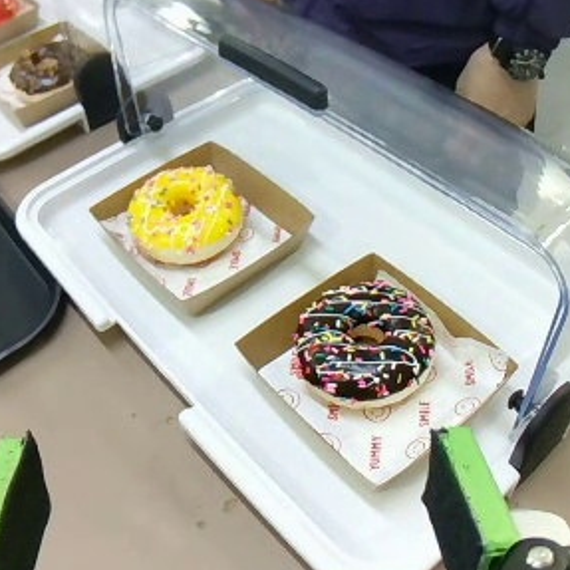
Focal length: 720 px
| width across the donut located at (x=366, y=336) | 3.6 in |
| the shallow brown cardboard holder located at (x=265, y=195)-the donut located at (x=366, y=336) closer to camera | the donut |
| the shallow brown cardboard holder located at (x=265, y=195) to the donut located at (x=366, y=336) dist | 7.1 in |
